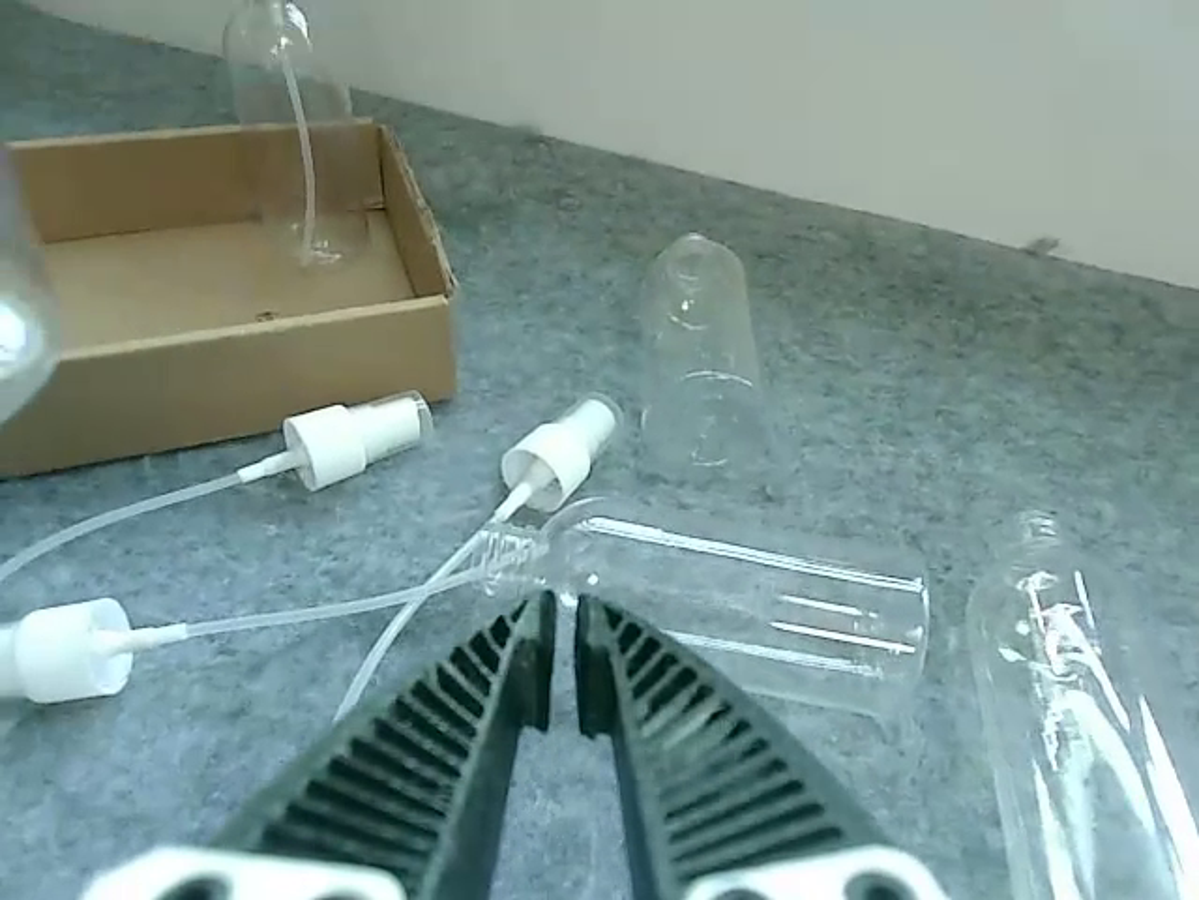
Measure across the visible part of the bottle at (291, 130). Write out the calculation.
Actual size ≈ 4.3 cm
Edge pixels: (243, 143), (350, 116)
Apparent size = √((350 − 243)² + (143 − 116)²) = 110 px
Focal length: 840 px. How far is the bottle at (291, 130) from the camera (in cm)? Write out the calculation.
Distance = focal length × actual size ÷ apparent size = 840 × 4.3 ÷ 110 = 32.8 cm
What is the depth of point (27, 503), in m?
0.25
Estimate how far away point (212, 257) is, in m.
0.35
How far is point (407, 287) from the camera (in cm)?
33.9
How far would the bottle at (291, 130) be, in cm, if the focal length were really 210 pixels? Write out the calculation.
Distance = focal length × actual size ÷ apparent size = 210 × 4.3 ÷ 110 = 8.2 cm
